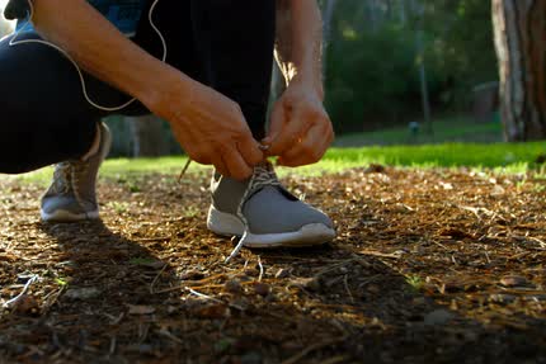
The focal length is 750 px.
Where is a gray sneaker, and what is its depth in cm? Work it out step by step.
Position in the image: (266, 212)
Edges: (212, 195), (334, 234)
Span in the image = sqrt((334 - 212)^2 + (234 - 195)^2) = 128 px
Real span ≈ 24.4 cm
Depth = focal length * real span / span in the image = 750 * 24.4 / 128 = 143.0 cm
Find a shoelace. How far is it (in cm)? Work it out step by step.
Position in the image: (253, 185)
Edges: (224, 261), (266, 146)
Span in the image = sqrt((266 - 224)^2 + (261 - 146)^2) = 122 px
Real span ≈ 24.2 cm
Depth = focal length * real span / span in the image = 750 * 24.2 / 122 = 148.8 cm
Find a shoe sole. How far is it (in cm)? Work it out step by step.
Position in the image: (268, 239)
Edges: (207, 225), (333, 239)
Span in the image = sqrt((333 - 207)^2 + (239 - 225)^2) = 127 px
Real span ≈ 23.5 cm
Depth = focal length * real span / span in the image = 750 * 23.5 / 127 = 138.8 cm
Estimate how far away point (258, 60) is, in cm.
148.1
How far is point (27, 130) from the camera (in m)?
1.548
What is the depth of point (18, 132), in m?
1.549
